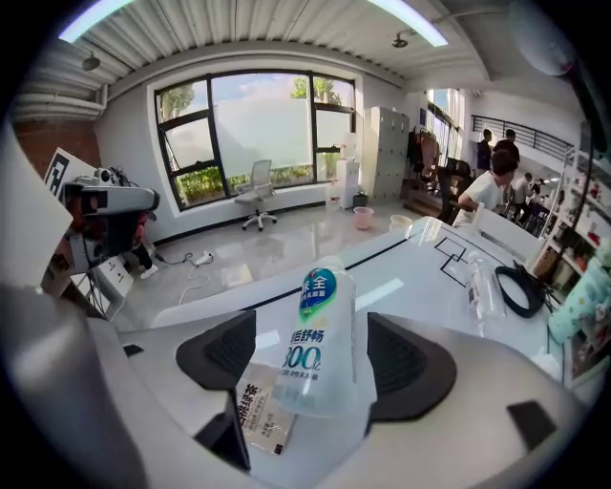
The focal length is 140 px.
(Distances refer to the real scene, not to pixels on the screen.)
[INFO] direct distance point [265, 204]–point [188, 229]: 142 centimeters
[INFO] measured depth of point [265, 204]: 239 centimeters
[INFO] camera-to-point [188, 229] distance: 203 centimeters
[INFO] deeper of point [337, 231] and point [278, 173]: point [278, 173]
